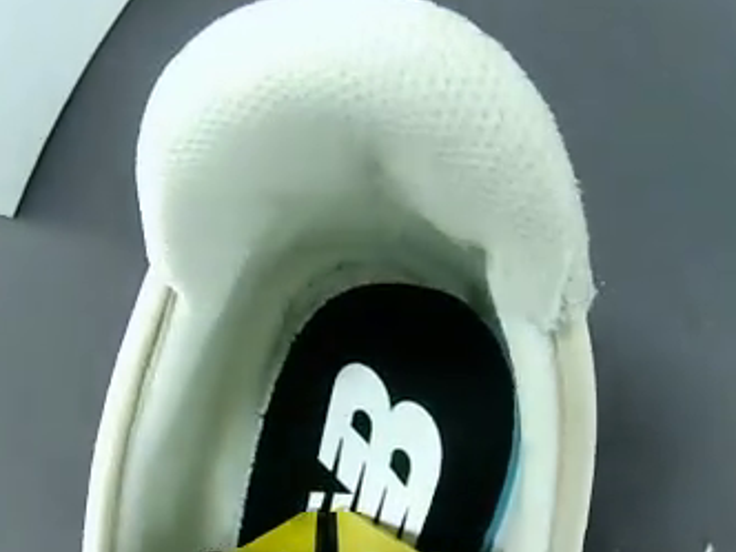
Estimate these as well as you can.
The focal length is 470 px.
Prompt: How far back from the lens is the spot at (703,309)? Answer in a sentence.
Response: The spot at (703,309) has a depth from the camera of 0.140 m.

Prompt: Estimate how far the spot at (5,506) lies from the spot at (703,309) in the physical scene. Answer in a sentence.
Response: The Euclidean distance from the spot at (703,309) to the spot at (5,506) measures 0.284 m.

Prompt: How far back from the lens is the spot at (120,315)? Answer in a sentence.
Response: In camera coordinates, the spot at (120,315) has a depth of 0.148 m.

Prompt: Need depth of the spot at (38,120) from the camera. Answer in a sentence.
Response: By my estimate, the spot at (38,120) is 0.162 m from the camera.

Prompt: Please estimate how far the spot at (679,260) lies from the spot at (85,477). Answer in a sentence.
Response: From the spot at (679,260) to the spot at (85,477) it is 0.229 m.

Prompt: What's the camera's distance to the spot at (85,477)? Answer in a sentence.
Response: The spot at (85,477) appears at a camera distance of 0.134 m.

